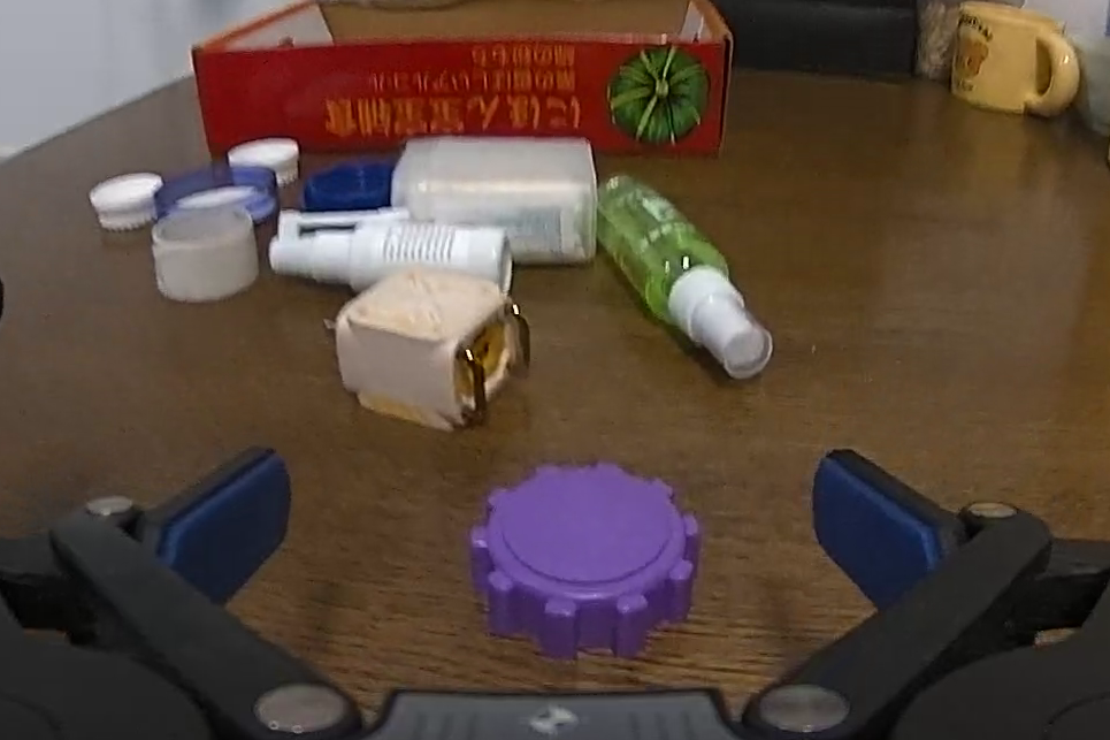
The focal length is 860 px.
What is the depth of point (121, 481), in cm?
22.7
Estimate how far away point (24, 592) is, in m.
0.07
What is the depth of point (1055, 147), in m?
0.53
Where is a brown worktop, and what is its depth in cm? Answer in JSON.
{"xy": [957, 344], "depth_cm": 29.8}
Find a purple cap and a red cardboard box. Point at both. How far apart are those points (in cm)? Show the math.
Purple cap: pixel (582, 557), depth ~ 18.2 cm
Red cardboard box: pixel (460, 103), depth ~ 49.6 cm
Offset across the image ~ 16.9 cm
Depth offset = 49.6 - 18.2 = 31.4 cm
Straight-line distance = sqrt(offset across the image**2 + depth offset**2) = sqrt(16.9**2 + 31.4**2) = 35.7 cm
